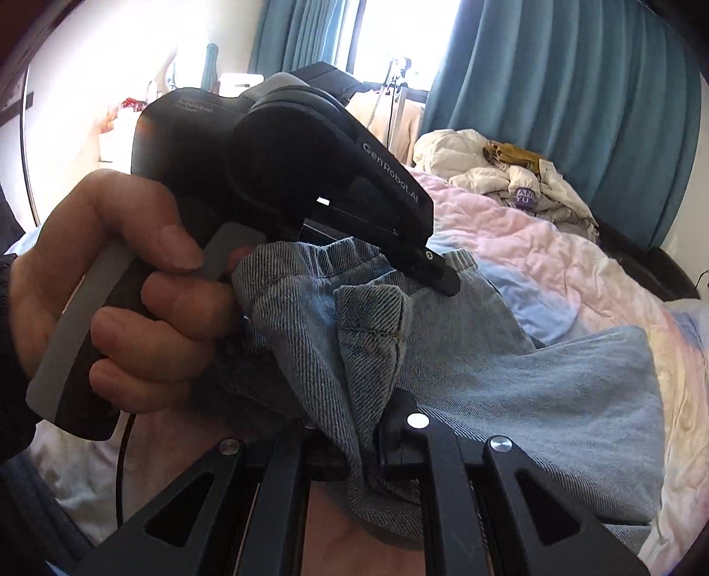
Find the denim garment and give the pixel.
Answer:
(553, 390)

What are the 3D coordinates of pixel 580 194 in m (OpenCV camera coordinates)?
(1.246, -0.586, 1.078)

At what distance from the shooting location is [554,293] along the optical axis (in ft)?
1.118

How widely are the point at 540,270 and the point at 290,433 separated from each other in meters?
0.439

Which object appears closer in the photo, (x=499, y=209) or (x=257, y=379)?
(x=257, y=379)

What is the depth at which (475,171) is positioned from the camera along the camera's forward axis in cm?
94.8

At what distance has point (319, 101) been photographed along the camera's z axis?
62mm

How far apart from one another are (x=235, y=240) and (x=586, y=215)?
1217 mm

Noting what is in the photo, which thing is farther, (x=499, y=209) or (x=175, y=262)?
(x=499, y=209)

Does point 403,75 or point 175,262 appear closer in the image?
point 175,262

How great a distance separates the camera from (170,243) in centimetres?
6.6

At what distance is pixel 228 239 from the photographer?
0.277 feet

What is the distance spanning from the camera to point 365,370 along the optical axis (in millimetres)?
85

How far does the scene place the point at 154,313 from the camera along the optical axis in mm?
68

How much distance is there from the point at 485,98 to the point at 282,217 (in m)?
1.558

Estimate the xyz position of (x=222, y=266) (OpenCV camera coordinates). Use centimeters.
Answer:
(-4.7, -1.1, 8.5)

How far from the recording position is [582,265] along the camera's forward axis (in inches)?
16.24

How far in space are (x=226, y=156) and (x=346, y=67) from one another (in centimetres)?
197.3
